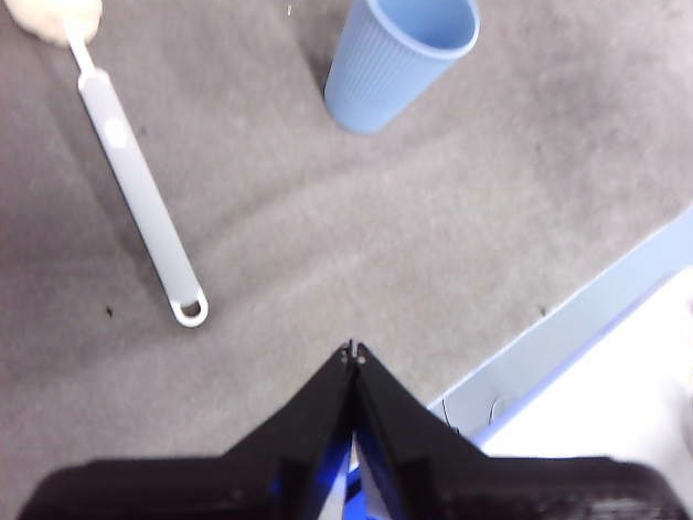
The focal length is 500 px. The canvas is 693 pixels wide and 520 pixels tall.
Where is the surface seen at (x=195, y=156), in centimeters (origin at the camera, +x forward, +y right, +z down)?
(34.4, -10.3, -7.1)

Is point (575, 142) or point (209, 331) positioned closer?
point (209, 331)

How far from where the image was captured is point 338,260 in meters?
0.36

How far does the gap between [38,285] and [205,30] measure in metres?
0.22

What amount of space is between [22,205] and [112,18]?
0.509ft

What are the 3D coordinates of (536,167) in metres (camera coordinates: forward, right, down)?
(0.472, 0.179, -0.088)

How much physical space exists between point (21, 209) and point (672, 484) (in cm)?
51.3

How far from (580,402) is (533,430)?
0.06m

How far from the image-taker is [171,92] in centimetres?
35.4

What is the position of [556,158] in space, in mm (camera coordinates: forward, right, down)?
(487, 205, -99)

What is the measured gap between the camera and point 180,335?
0.30 meters

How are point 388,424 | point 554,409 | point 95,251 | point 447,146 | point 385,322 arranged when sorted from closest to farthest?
point 388,424 → point 95,251 → point 385,322 → point 554,409 → point 447,146

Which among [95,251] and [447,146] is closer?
[95,251]

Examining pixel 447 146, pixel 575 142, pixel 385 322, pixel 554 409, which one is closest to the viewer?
pixel 385 322

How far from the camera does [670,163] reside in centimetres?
55.6

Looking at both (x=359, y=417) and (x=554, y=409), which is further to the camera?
(x=554, y=409)

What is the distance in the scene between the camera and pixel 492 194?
0.44 metres

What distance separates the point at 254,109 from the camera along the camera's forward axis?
37.4cm

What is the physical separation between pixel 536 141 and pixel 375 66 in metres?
0.23

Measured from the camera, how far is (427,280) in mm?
382

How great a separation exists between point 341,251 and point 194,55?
180mm

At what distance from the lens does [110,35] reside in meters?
0.35

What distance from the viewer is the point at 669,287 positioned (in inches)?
19.09
